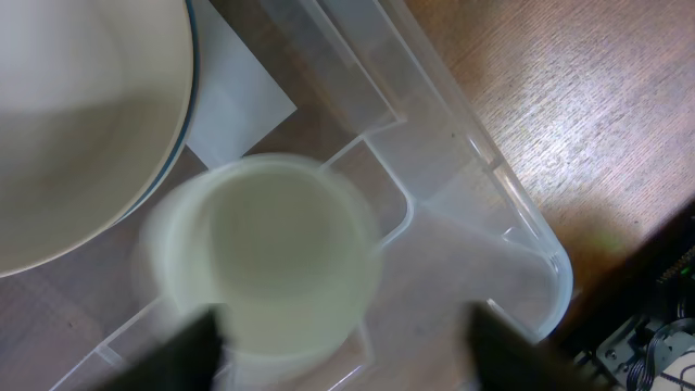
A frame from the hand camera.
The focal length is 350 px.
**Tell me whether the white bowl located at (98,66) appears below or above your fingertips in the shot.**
In the shot, the white bowl located at (98,66) is above the fingertips.

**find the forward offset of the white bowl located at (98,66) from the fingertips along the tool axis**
The white bowl located at (98,66) is 5.5 inches ahead.

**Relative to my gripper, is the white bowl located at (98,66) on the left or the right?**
Left, no doubt.

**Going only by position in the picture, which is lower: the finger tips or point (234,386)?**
In the picture, point (234,386) appears lower than the finger tips.

